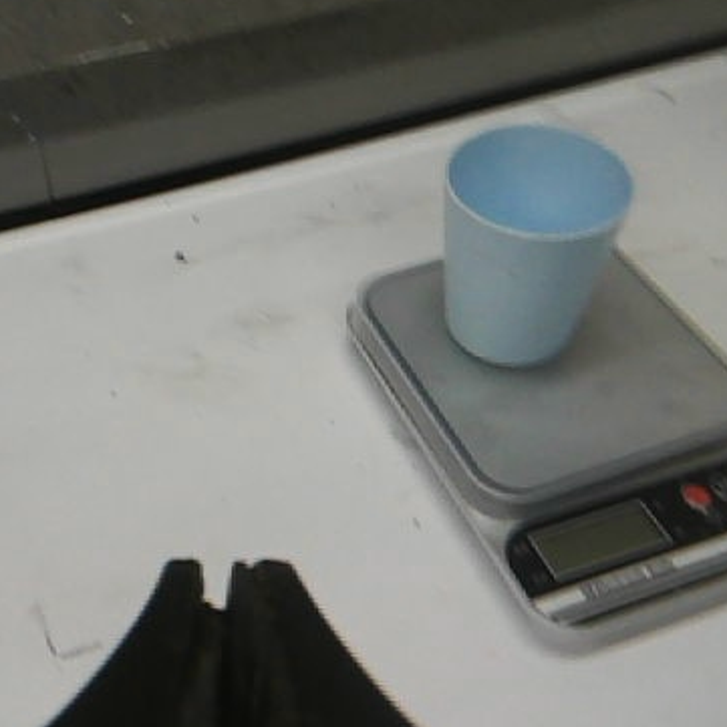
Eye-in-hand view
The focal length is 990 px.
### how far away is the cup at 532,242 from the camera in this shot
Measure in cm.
38.3

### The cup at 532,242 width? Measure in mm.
70

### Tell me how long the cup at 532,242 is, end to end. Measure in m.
0.103

